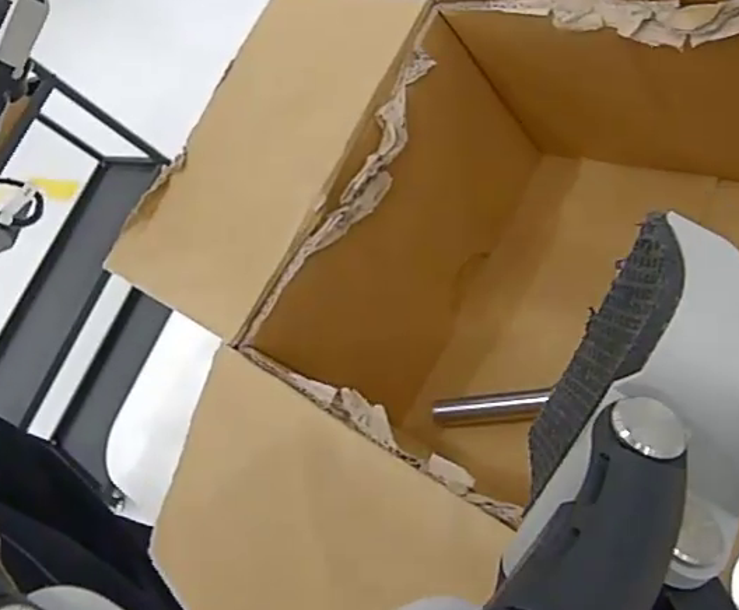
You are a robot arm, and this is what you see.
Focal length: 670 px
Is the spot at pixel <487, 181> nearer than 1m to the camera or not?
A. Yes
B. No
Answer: A
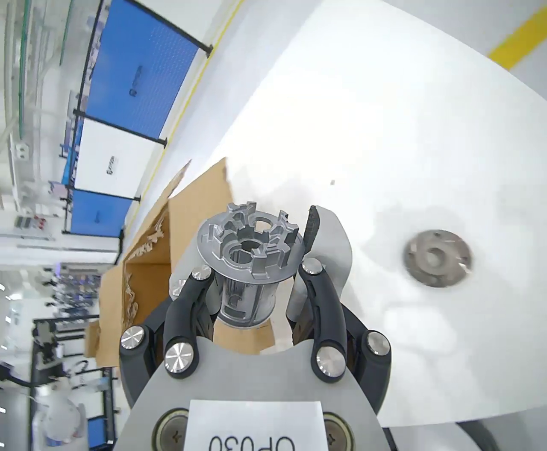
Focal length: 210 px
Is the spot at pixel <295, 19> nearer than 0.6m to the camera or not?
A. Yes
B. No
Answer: B
